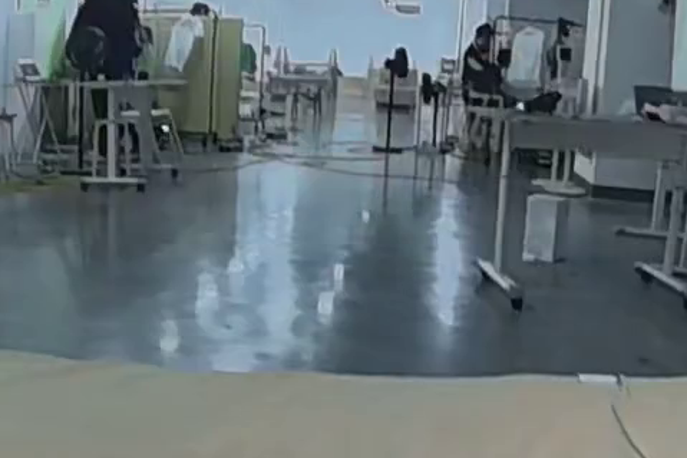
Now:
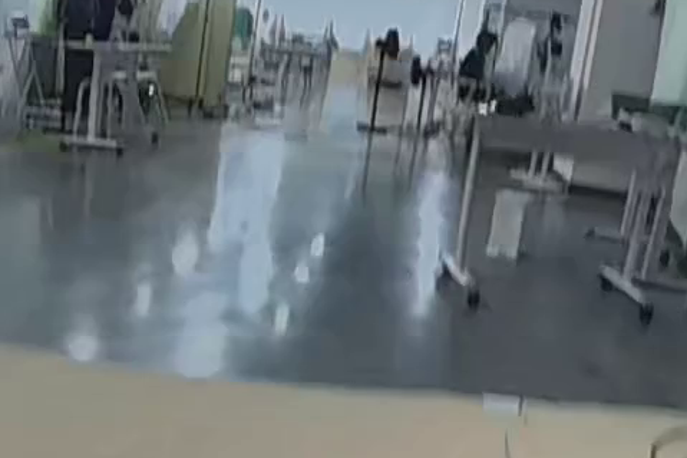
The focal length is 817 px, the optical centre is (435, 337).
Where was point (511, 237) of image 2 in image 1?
[545, 240]
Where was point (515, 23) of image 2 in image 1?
[523, 31]
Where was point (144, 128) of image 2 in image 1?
[162, 164]
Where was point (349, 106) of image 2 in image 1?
[359, 131]
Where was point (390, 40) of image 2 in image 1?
[399, 60]
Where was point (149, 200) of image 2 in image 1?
[172, 234]
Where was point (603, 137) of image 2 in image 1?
[628, 130]
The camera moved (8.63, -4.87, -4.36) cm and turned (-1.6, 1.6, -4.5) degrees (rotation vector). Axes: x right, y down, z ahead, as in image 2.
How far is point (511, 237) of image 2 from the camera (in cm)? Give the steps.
Match in image 1: (545, 240)
Lens distortion: small
Without the rotation = (545, 240) rotated by (1.6, -1.6, 4.5) degrees = (530, 225)
Parallax in x = 530 − 511 = 19 px
Pixels from centre = 530 − 435 = 95 px
Depth = (focal length × move right − pixels from centre × move ahead) ÷ parallax = (817 × 8.63 − 95 × (-4.36)) ÷ 19 = (7050.71 − (-414.2)) ÷ 19 = 7464.91 ÷ 19 = 392.9 cm
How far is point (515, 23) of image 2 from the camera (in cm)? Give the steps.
Match in image 1: (523, 31)
Lens distortion: too large to triangulate
Estimated depth ≈ 670.1 cm
